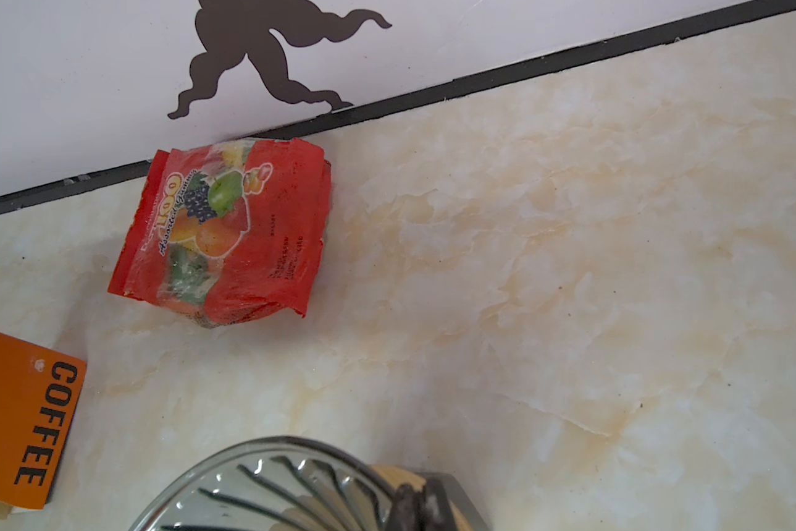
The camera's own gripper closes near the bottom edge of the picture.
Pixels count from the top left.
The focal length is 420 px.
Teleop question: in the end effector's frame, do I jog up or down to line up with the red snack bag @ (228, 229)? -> down
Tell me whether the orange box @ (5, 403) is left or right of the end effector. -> left
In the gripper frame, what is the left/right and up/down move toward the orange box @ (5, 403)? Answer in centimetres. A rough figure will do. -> left by 30, down by 14
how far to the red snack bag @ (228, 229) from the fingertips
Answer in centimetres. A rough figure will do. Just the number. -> 29
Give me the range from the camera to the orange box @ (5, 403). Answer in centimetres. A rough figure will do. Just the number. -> 31
